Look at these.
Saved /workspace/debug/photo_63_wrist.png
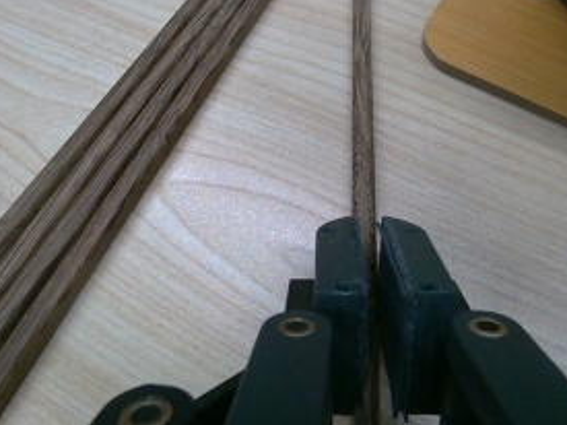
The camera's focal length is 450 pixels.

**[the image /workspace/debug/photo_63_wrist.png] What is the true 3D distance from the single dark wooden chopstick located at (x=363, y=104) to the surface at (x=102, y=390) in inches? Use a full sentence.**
A straight line from the single dark wooden chopstick located at (x=363, y=104) to the surface at (x=102, y=390) would be 4.0 inches long.

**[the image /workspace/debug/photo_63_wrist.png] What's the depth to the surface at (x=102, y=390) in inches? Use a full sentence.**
The photo places the surface at (x=102, y=390) at a depth of 4.3 inches.

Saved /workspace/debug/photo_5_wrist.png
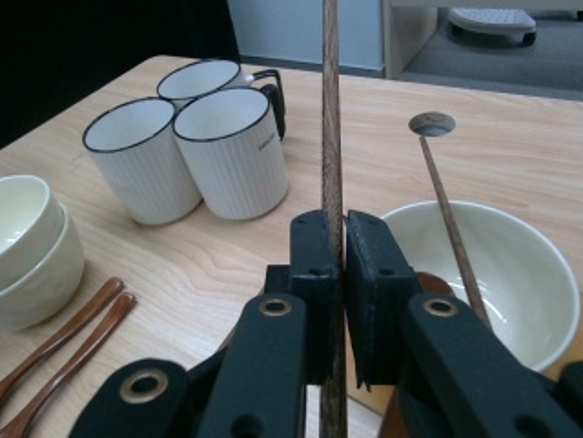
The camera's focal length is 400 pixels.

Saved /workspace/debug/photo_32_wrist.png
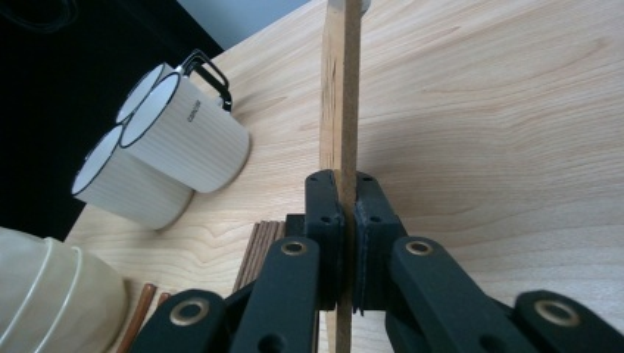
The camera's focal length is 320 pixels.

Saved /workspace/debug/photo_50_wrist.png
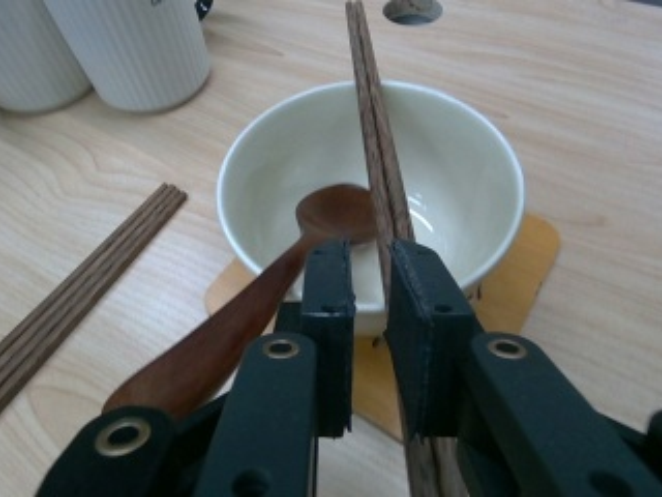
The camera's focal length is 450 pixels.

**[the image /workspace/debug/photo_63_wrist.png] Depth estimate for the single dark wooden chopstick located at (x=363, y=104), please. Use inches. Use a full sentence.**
From the lens, the single dark wooden chopstick located at (x=363, y=104) is about 5.2 inches away.

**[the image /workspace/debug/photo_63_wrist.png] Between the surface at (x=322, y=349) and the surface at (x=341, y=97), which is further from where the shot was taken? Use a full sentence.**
Comparing the surface at (x=322, y=349) and the surface at (x=341, y=97), the more distant object is the surface at (x=341, y=97).

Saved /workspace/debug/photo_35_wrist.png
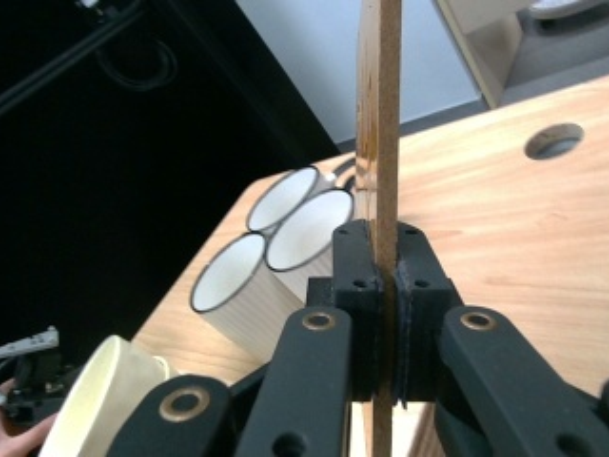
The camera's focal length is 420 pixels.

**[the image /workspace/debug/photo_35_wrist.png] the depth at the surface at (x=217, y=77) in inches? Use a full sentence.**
From where the picture was taken, the surface at (x=217, y=77) is about 64.0 inches away.

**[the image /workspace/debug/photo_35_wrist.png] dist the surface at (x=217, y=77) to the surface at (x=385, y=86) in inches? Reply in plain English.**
Straight-line distance, the surface at (x=217, y=77) to the surface at (x=385, y=86): 66.3 inches.

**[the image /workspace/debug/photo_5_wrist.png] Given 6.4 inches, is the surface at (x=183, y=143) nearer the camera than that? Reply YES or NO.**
NO

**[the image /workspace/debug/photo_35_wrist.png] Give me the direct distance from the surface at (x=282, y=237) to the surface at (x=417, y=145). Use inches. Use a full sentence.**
The straight-line distance between the surface at (x=282, y=237) and the surface at (x=417, y=145) is 9.6 inches.

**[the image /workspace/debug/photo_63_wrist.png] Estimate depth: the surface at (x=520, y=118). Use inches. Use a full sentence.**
Looking through the camera, the surface at (x=520, y=118) is about 4.9 inches away.

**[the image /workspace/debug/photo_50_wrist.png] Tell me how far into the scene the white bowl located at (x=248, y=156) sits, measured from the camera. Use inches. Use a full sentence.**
In camera coordinates, the white bowl located at (x=248, y=156) has a depth of 7.8 inches.

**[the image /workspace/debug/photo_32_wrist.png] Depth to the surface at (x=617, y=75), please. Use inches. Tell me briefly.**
The surface at (x=617, y=75) sits 6.2 inches from the camera.

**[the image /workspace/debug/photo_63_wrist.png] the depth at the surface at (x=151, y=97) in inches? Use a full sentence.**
The distance between the lens and the surface at (x=151, y=97) is 5.4 inches.

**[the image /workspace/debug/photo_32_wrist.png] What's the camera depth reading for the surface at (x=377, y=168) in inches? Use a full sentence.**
The surface at (x=377, y=168) appears at a camera distance of 8.7 inches.

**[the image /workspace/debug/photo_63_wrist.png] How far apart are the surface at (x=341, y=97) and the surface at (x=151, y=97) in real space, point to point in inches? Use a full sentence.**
The Euclidean distance from the surface at (x=341, y=97) to the surface at (x=151, y=97) measures 2.2 inches.

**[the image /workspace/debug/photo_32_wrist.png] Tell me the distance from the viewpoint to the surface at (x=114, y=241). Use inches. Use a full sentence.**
Looking through the camera, the surface at (x=114, y=241) is about 17.1 inches away.

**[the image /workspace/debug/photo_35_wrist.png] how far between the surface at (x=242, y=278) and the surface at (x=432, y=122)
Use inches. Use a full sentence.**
Measured in 3D, the distance from the surface at (x=242, y=278) to the surface at (x=432, y=122) is 59.9 inches.

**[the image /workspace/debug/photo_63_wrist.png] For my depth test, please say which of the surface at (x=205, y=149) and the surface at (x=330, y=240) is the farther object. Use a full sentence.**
When the surface at (x=205, y=149) and the surface at (x=330, y=240) are compared by camera distance, the farther is the surface at (x=205, y=149).

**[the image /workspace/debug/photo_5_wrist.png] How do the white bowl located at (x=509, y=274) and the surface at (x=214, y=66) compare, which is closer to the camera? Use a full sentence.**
Between the white bowl located at (x=509, y=274) and the surface at (x=214, y=66), the one closer to the camera is the white bowl located at (x=509, y=274).

